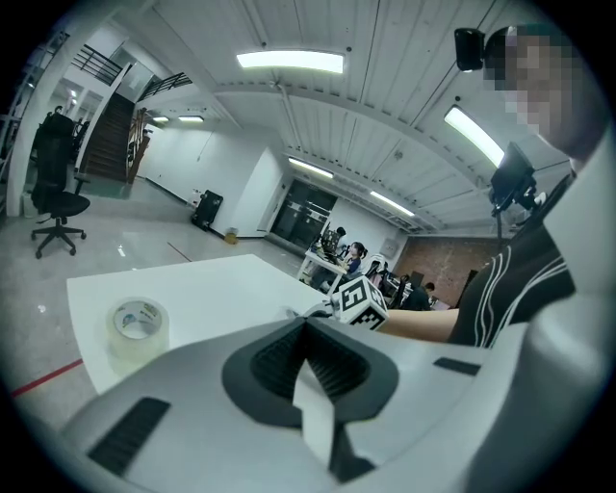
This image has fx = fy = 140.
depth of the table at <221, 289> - 0.38 m
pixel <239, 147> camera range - 2.59 m
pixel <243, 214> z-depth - 2.99 m
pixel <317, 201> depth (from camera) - 4.02 m
